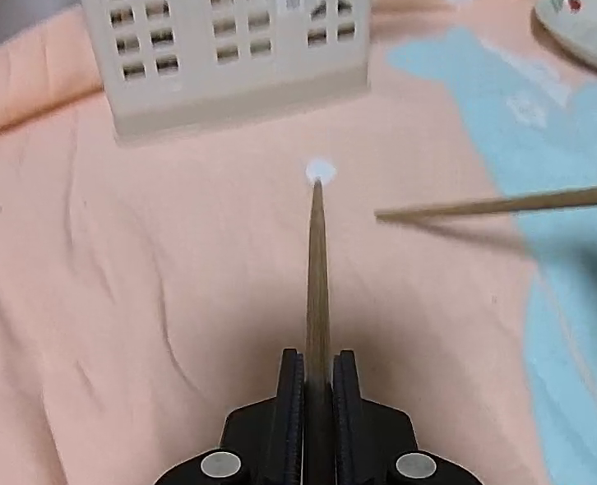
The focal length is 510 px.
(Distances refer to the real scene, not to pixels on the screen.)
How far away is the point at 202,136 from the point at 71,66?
0.439 feet

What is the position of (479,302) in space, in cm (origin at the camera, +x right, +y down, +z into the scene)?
(8.7, 2.9, 23.2)

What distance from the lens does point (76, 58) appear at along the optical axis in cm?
35.3

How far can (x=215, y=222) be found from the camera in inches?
10.86

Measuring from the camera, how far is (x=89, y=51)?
13.99 inches

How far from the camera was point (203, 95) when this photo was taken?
12.76 inches

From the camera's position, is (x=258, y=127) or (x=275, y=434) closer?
(x=275, y=434)

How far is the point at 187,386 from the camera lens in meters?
0.208

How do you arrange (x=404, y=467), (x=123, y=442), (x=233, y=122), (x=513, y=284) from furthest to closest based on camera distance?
(x=233, y=122) → (x=513, y=284) → (x=123, y=442) → (x=404, y=467)

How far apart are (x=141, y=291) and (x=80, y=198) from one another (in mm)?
92

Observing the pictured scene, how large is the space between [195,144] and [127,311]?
5.34 inches

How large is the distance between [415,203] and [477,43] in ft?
0.799

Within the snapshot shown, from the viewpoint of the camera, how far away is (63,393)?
0.670 ft

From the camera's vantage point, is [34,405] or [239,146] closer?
[34,405]

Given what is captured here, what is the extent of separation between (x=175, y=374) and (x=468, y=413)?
12.6cm

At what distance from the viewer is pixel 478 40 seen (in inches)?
17.10

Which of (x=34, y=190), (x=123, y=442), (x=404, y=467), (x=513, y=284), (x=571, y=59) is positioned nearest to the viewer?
(x=404, y=467)

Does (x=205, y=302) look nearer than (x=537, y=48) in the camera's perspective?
Yes

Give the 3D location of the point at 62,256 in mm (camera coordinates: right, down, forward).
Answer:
(-132, 8, 260)

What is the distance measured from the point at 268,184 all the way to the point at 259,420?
212 mm

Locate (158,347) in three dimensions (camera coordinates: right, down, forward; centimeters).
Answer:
(-6.4, 4.8, 22.1)

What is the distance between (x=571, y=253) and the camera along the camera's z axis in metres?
0.249

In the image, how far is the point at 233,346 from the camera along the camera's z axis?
0.726 feet
